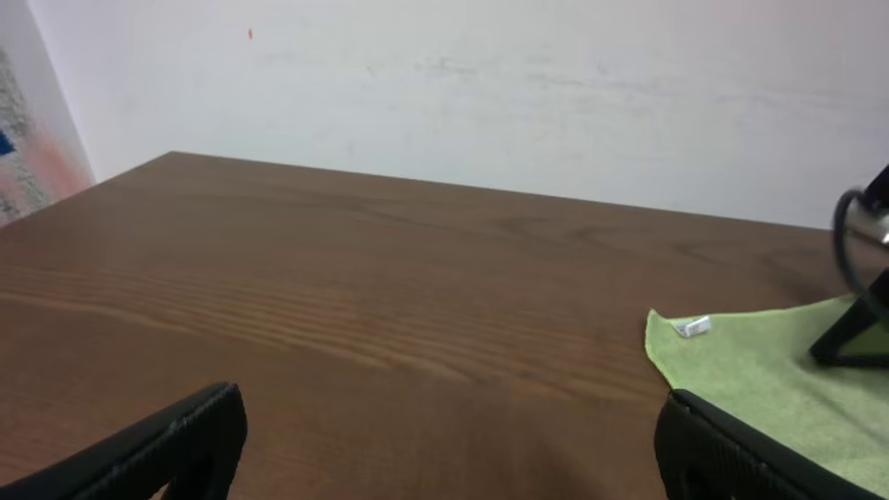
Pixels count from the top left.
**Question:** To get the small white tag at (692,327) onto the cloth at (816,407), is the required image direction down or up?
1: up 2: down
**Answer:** 2: down

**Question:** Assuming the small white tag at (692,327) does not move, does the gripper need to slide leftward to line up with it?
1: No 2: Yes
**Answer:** 1: No

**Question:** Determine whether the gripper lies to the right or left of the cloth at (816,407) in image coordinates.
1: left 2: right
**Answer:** 1: left

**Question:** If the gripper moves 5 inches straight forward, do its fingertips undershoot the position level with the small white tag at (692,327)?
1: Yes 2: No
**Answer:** 1: Yes

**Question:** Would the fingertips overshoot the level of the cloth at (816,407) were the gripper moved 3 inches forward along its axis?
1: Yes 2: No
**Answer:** 2: No

